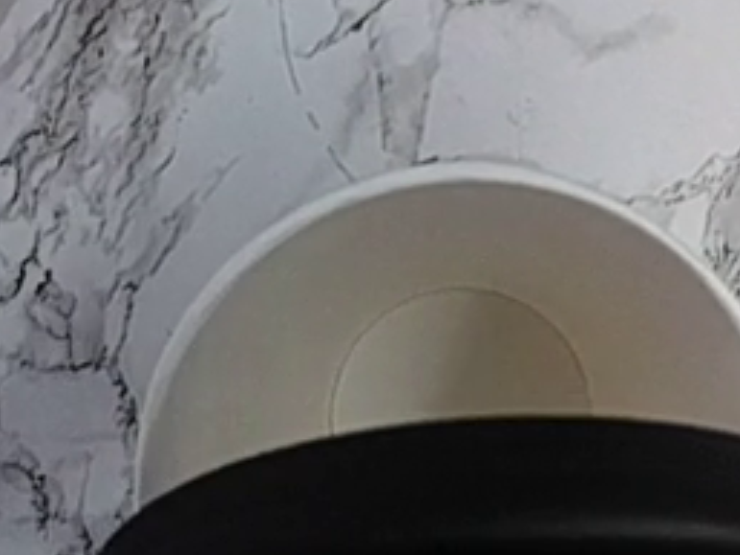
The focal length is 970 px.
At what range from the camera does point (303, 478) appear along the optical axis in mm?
70

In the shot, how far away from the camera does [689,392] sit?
0.125m

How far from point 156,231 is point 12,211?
0.133ft

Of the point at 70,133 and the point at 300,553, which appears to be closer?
the point at 300,553

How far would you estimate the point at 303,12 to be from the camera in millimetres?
236

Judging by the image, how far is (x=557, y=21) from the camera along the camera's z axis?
0.231 metres

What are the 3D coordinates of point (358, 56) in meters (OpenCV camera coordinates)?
(-0.003, -0.054, 0.235)

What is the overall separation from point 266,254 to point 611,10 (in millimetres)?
143

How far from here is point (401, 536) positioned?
0.063 meters

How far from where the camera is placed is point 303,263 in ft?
0.416

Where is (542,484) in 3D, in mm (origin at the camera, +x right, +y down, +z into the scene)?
(12, 14, 64)

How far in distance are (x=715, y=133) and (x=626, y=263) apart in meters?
0.120

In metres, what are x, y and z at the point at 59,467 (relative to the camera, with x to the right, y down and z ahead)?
(-0.080, 0.047, 0.237)

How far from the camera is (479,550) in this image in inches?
2.45

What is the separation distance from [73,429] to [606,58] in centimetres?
16.1

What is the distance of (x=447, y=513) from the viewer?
63 mm

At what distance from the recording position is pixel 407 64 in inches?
9.20

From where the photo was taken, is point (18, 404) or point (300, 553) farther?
point (18, 404)
